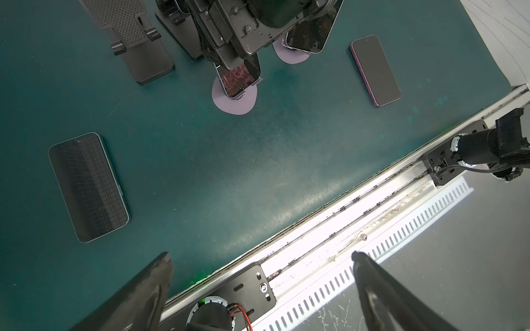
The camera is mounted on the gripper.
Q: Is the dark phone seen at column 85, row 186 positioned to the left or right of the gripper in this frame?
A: left
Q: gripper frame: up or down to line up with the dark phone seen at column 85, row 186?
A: down
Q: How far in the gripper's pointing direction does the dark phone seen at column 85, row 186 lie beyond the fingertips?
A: about 17.5 cm
